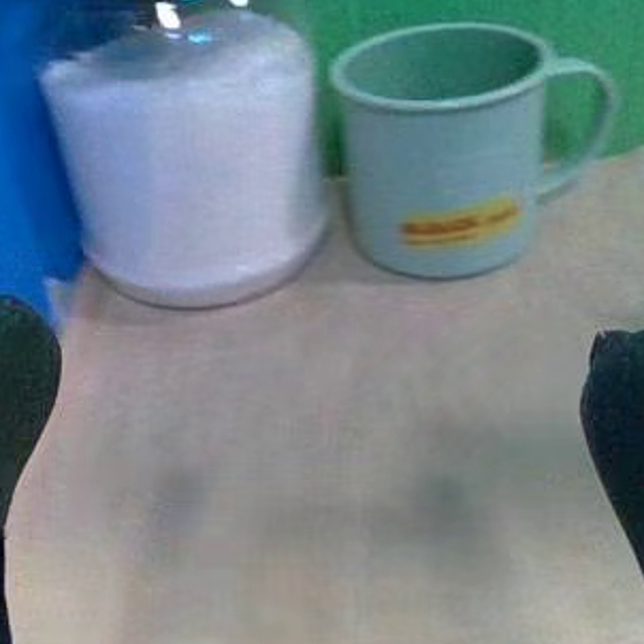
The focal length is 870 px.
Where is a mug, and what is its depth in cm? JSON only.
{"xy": [433, 171], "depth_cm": 32.7}
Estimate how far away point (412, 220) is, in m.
0.342
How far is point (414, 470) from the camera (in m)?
0.279
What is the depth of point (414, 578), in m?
0.247
